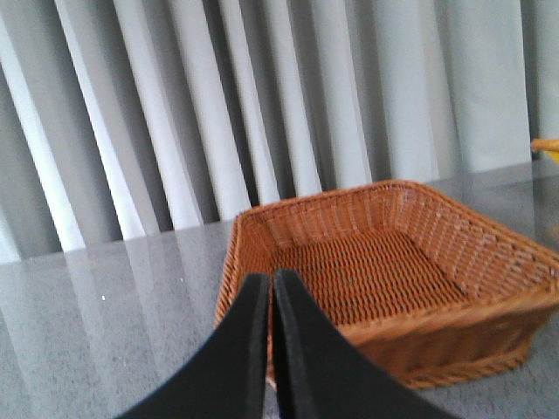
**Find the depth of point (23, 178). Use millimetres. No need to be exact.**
779

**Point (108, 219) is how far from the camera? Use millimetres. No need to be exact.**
806

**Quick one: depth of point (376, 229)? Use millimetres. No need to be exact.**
556

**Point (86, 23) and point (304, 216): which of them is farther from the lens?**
point (86, 23)

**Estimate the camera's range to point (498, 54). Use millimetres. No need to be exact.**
733

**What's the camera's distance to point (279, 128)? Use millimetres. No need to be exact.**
788

